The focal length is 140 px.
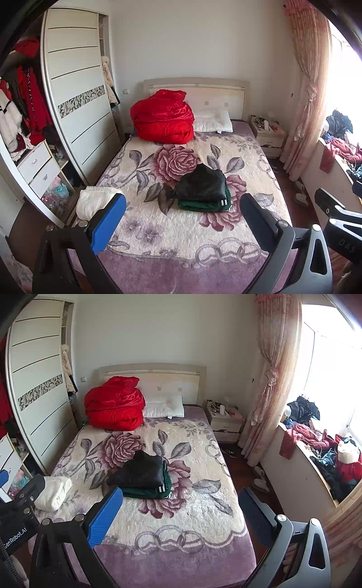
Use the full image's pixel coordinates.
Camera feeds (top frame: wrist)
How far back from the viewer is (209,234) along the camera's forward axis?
604 millimetres

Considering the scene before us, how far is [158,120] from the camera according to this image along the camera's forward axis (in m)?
1.20

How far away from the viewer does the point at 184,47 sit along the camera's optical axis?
132.1cm

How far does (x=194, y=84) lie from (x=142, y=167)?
1.16 metres

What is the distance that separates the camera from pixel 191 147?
4.147ft

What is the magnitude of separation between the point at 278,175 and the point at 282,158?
11.75 inches

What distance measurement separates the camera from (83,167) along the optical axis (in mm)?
1221

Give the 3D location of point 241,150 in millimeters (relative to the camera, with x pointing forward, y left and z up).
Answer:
(1167, -538, 21)

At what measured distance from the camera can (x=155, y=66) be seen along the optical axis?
4.894 ft

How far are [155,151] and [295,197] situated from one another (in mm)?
1578

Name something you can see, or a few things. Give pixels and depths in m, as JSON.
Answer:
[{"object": "red quilt", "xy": [162, 123], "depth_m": 1.199}, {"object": "pillow", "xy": [213, 120], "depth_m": 1.507}, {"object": "green garment", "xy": [204, 203], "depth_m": 0.703}, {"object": "white fluffy garment", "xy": [94, 200], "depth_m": 0.687}, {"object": "black garment", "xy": [202, 183], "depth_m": 0.747}]

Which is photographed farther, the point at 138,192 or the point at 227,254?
the point at 138,192

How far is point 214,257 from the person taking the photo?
49.5 cm

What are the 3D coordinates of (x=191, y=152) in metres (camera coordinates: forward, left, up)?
(1.194, -0.088, 0.005)

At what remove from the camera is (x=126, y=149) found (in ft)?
4.16

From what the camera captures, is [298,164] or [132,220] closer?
[132,220]

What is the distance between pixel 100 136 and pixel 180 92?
1.10 metres
